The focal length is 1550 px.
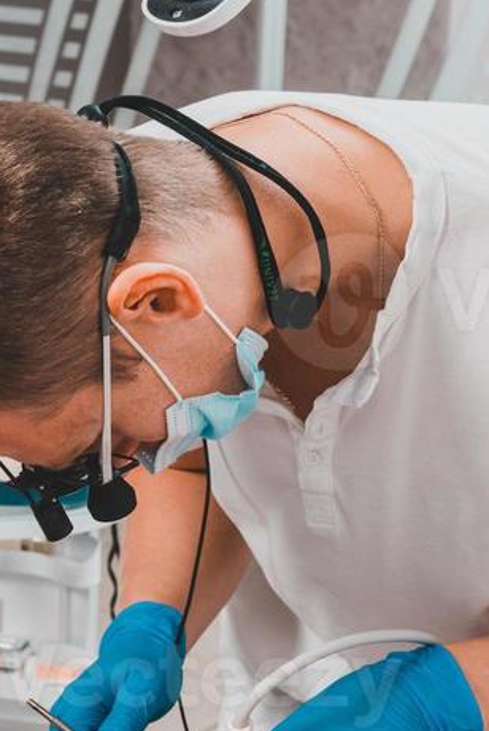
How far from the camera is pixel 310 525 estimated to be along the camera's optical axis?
128 centimetres

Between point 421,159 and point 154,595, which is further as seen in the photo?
point 154,595

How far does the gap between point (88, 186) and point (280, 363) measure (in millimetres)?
285

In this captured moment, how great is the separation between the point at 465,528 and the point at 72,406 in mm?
369

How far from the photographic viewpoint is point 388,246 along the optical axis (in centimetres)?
114

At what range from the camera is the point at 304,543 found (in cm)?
131

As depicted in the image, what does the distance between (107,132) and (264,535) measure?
1.49 feet

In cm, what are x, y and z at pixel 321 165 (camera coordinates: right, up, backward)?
(6, 15, -113)

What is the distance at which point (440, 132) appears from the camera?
1185 mm

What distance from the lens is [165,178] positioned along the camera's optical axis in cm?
104

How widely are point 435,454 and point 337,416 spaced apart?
83 mm

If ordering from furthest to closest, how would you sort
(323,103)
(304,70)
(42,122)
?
(304,70), (323,103), (42,122)

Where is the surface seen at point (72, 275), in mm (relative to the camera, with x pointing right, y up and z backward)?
(-108, 57, -969)

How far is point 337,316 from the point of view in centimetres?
115

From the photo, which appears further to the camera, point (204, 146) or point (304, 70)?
point (304, 70)

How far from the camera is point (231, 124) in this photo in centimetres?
117

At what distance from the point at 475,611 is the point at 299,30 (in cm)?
159

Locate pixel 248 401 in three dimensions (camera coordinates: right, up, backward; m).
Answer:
(0.00, -0.03, -1.10)

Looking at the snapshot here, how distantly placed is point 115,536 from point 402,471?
160 cm

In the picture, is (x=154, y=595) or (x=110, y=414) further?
(x=154, y=595)

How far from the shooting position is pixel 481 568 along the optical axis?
1.26m

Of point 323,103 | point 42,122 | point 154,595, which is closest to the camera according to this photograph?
point 42,122

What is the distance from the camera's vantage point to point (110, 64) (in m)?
3.21
